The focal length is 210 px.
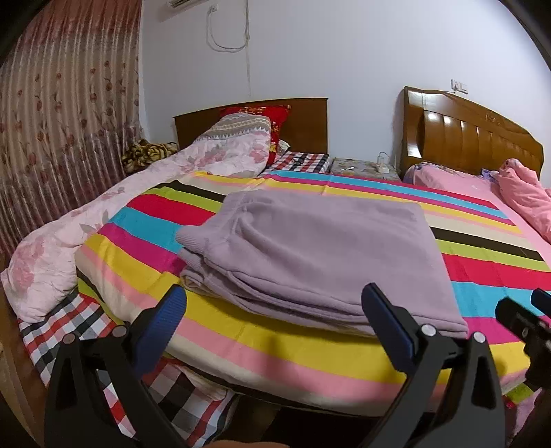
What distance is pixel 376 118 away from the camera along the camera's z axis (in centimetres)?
133.9

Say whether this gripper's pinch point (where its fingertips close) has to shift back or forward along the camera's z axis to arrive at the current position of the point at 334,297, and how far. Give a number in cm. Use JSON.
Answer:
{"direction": "forward", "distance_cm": 3.7}

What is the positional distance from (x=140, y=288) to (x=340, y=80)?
67.56 inches

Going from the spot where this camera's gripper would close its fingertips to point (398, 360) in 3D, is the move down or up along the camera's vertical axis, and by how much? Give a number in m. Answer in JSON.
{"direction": "down", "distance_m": 0.018}

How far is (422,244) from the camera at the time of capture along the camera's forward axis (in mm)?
225

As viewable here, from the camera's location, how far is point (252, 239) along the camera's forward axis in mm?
241

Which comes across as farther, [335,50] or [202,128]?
[202,128]

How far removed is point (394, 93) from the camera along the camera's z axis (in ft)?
3.871

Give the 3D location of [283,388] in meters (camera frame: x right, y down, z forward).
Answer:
(0.008, 0.132, 0.137)

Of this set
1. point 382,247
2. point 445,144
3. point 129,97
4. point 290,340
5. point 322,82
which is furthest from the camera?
point 129,97

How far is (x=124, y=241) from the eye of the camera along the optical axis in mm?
346

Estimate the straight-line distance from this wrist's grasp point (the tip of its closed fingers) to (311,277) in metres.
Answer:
0.070

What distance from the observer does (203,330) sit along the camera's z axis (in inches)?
7.37

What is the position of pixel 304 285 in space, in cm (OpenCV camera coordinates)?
(2.7, 5.1, 18.1)

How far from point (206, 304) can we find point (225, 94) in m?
1.879

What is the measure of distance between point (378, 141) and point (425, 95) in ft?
1.883

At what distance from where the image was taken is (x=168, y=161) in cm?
130.0

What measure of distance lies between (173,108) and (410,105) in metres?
2.132

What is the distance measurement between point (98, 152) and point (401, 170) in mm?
2576

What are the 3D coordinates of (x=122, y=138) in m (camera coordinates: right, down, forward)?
(-1.526, -0.897, 1.611)

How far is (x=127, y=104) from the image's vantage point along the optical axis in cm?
154.5

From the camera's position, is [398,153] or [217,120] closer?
[398,153]

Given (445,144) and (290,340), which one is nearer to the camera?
(290,340)

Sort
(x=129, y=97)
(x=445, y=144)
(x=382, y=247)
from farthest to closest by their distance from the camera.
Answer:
1. (x=129, y=97)
2. (x=445, y=144)
3. (x=382, y=247)

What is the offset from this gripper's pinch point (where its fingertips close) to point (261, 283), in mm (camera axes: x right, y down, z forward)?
(-10, 13, 48)

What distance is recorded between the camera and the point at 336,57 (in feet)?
3.865

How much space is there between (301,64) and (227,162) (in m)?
1.035
